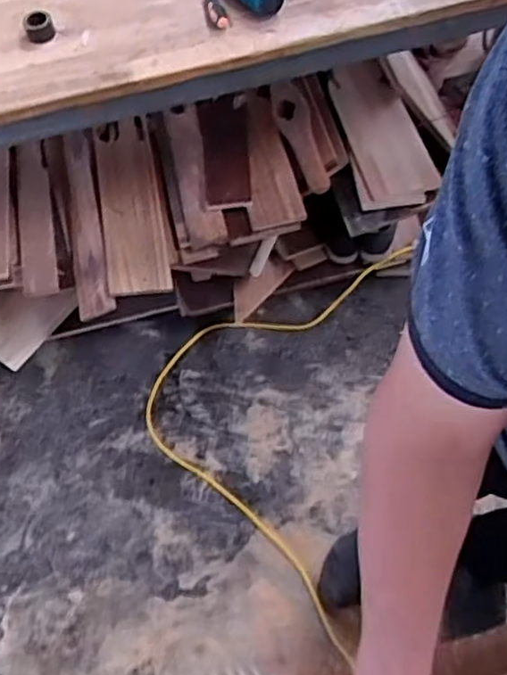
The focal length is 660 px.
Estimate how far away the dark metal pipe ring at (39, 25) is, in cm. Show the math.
Edge pixels: (39, 10), (39, 44)
Real span ≈ 5.7 cm
Span in the image = 44 − 10 = 34 px
Distance from the camera = focal length × real span / span in the image = 660 × 5.7 / 34 = 110.6 cm
